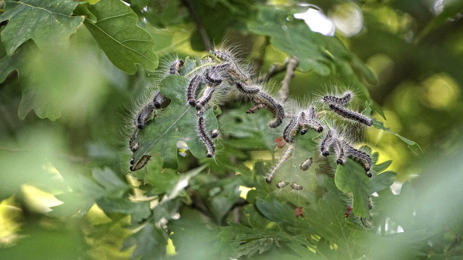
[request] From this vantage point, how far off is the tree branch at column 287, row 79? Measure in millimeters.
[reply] 341 millimeters.
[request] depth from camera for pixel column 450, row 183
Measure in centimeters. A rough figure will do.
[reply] 26 centimeters.
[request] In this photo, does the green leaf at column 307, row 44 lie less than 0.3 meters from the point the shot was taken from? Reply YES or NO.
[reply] NO.
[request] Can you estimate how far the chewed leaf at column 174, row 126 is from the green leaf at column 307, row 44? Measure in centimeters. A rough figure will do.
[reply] 12 centimeters.
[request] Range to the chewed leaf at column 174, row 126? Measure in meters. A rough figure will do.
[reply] 0.27 meters.
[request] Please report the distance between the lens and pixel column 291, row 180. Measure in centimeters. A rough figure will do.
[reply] 27 centimeters.
